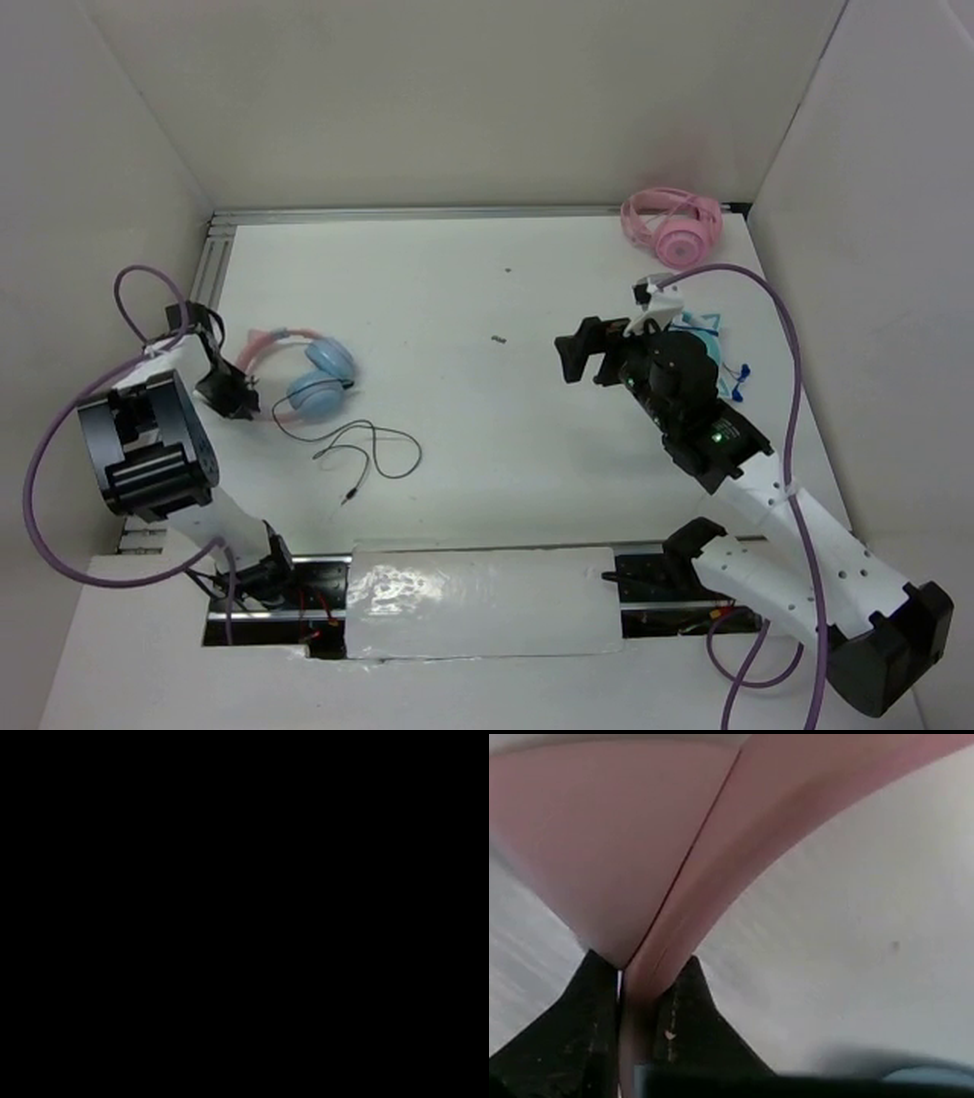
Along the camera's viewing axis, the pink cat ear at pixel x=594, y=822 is 106 mm out.
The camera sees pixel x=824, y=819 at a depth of 95 mm.
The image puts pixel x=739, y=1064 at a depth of 84 mm.
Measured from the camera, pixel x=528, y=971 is 147 mm away.
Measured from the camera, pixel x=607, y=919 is 112 mm away.
